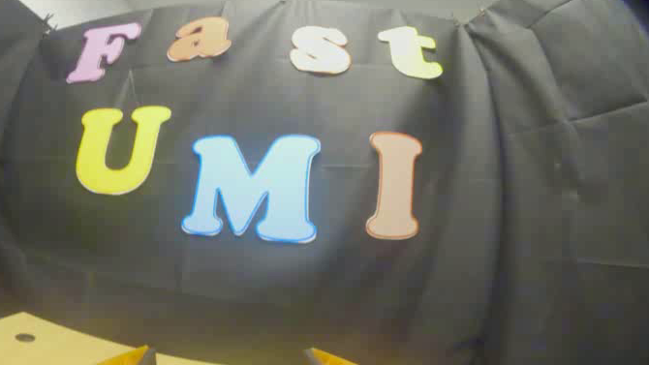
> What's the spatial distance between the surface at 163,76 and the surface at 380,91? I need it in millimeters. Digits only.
698
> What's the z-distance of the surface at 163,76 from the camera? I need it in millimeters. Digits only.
870
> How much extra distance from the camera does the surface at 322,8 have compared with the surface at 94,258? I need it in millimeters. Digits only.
396
